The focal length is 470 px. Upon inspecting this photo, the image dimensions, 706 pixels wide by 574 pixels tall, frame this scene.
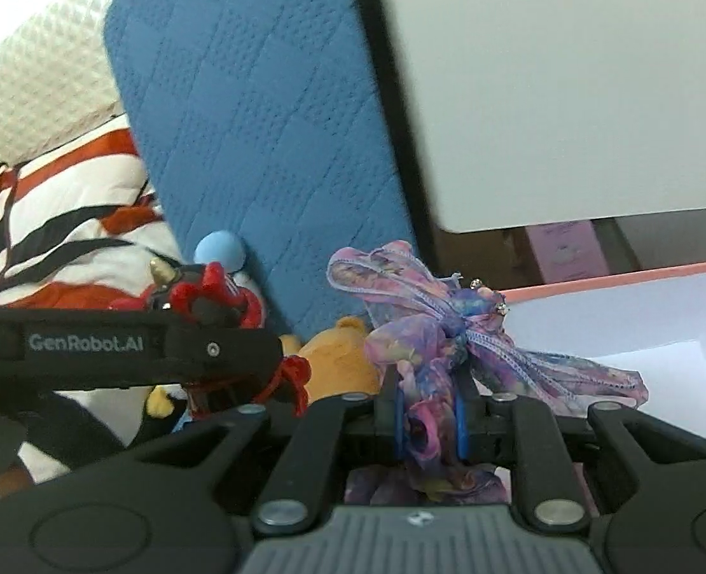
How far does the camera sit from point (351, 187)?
513 mm

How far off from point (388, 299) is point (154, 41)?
498mm

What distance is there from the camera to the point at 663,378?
444 mm

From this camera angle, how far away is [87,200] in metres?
0.773

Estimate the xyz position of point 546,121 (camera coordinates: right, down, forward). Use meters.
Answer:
(0.166, -0.145, 0.370)

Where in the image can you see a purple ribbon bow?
[447,334]

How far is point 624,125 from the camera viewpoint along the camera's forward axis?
34.9 cm

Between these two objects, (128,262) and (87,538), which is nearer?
(87,538)

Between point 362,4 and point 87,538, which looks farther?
point 362,4

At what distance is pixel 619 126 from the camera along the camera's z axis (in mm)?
351

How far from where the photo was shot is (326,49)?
0.432m

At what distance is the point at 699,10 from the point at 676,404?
0.404 m

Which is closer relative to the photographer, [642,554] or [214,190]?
[642,554]

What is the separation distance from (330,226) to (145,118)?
0.285m

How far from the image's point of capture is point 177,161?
57.0cm

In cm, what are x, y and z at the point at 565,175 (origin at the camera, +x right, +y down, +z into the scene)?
(19.3, -10.2, 39.3)

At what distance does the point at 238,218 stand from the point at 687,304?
54.6cm

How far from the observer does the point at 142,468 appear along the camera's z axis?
6.7cm
